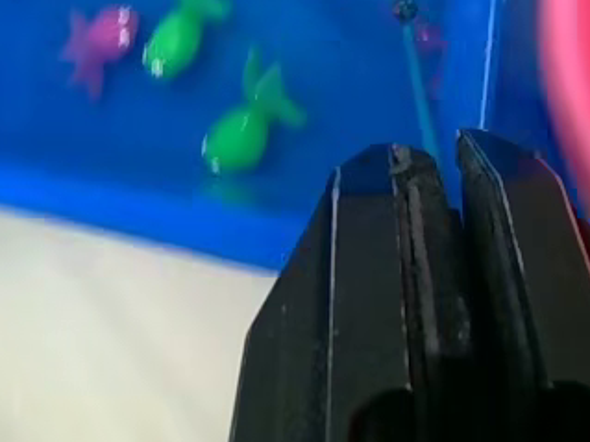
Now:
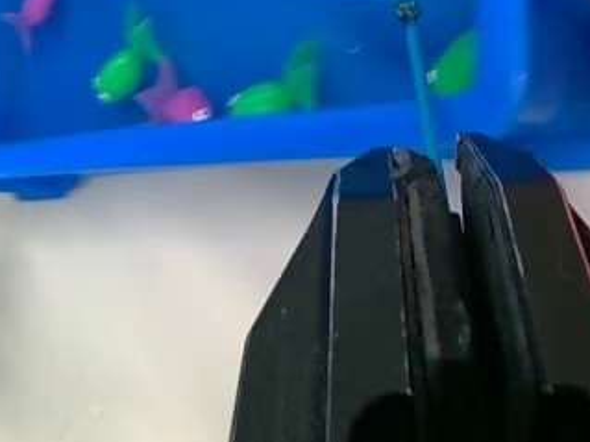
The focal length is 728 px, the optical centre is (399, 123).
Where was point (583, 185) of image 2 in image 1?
hidden
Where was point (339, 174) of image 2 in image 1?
on the gripper
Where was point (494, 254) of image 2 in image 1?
on the gripper
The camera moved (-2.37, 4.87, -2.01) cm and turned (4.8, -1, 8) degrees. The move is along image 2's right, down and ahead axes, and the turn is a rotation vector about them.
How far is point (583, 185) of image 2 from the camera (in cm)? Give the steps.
Same point in image 1: hidden, so can't triangulate
Depth by eye ≈ 18.9 cm
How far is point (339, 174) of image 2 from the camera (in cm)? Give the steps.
Same point in image 1: it moves with the camera, so can't triangulate
Depth by eye ≈ 8.0 cm
